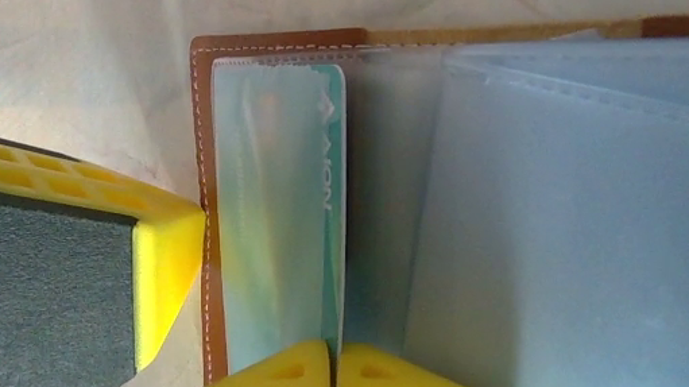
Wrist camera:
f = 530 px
Gripper should approach the card holder seen at (285, 42). Up or down in the image?
Answer:
Up
Can you say whether moving the gripper left would take it away from the teal card seen at (277, 232)? (Y/N)
Answer:
N
Should the card holder seen at (285, 42) go down or up in the frame in order to reach the teal card seen at (277, 232)?
Answer:
Down
In the direction the gripper is pointing, would moving 2.5 cm leave the fingertips short of the card holder seen at (285, 42)? (Y/N)
Answer:
Y
